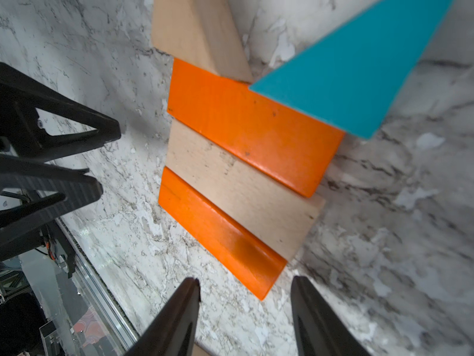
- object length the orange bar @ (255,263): 8.3 cm.
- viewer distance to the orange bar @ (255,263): 9.8 cm.
